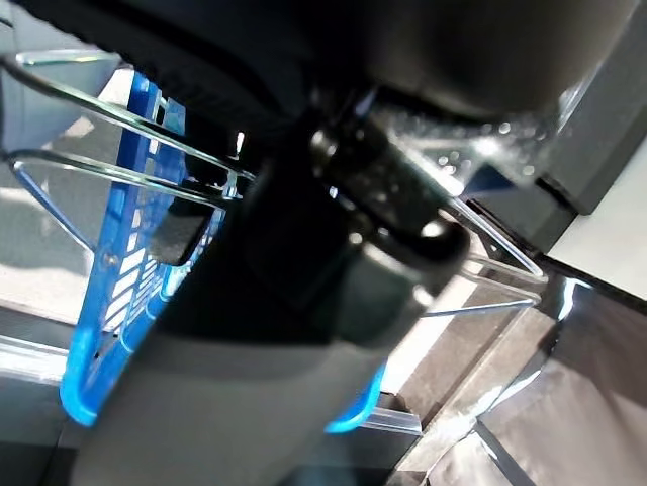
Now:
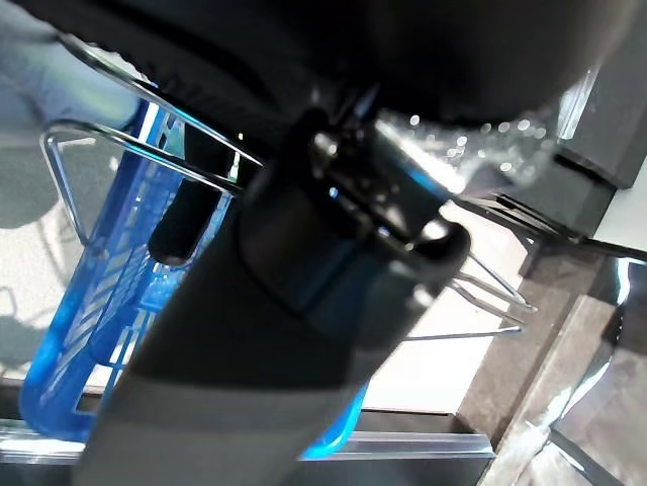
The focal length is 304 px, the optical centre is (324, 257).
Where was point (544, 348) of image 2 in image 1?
[484, 347]
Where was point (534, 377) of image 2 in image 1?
[470, 371]
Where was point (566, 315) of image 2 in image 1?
[509, 320]
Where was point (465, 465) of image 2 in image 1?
[394, 438]
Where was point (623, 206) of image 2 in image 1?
[580, 230]
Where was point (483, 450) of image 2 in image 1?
[413, 428]
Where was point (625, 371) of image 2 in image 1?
[552, 379]
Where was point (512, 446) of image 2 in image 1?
[439, 428]
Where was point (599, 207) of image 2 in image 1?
[559, 227]
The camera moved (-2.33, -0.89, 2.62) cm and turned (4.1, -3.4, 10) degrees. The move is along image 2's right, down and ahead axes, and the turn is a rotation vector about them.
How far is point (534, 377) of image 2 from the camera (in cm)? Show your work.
Same point in image 1: (470, 371)
Lens distortion: small
With the camera's turn undone = (470, 371) rotated by (-4.1, 3.4, -10) degrees = (518, 370)
Disparity in x = 518 − 534 = -16 px
Pixels from centre = 518 − 324 = 194 px
Depth = (focal length × move right − pixels from centre × move ahead) / disparity = (304 × (-2.33) − 194 × 2.62) / (-16) = (-708.32 − 508.28) / (-16) = -1216.6 / (-16) = 76.0 cm
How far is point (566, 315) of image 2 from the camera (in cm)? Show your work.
Same point in image 1: (509, 320)
Lens distortion: small
With the camera's turn undone = (509, 320) rotated by (-4.1, 3.4, -10) degrees = (548, 309)
Disparity in x = 548 − 566 = -18 px
Pixels from centre = 548 − 324 = 224 px
Depth = (focal length × move right − pixels from centre × move ahead) / disparity = (304 × (-2.33) − 224 × 2.62) / (-18) = (-708.32 − 586.88) / (-18) = -1295.2 / (-18) = 72.0 cm
